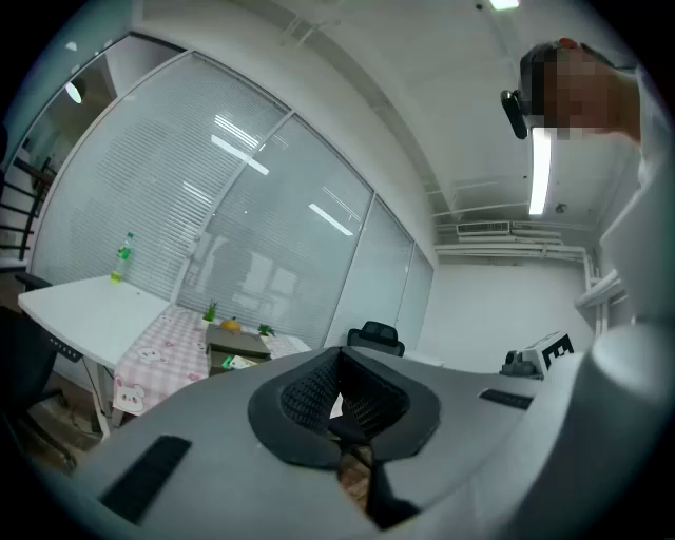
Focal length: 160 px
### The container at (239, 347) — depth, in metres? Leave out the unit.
0.491

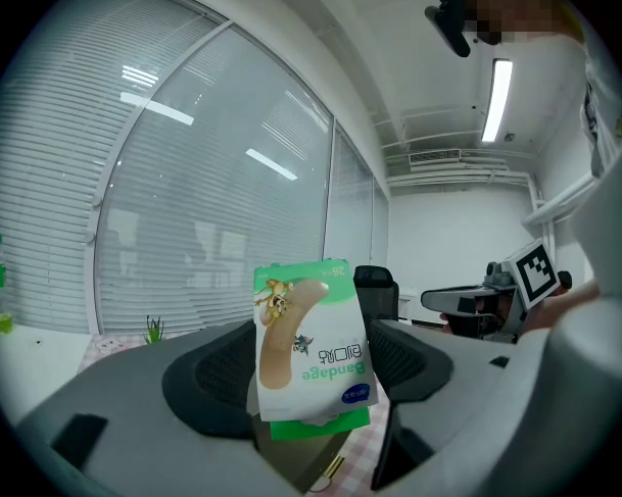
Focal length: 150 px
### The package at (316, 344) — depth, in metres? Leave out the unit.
0.080

